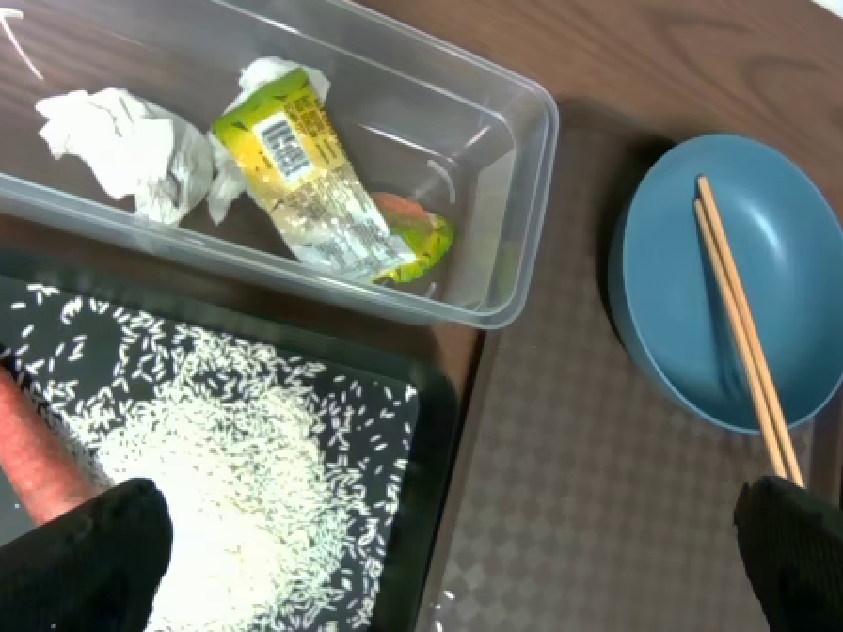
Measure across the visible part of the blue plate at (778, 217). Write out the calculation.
Real size ≈ 18.6 cm
Edge pixels: (672, 393), (807, 178)
Apparent size = sqrt((807 - 672)^2 + (393 - 178)^2) = 254 px
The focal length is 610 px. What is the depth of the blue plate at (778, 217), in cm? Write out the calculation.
Distance = focal length * real size / apparent size = 610 * 18.6 / 254 = 44.7 cm
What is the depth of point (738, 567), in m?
0.425
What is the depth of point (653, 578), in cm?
40.1
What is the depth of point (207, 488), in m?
0.319
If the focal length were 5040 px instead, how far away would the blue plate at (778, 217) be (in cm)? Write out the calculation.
Distance = focal length * real size / apparent size = 5040 * 18.6 / 254 = 369.1 cm
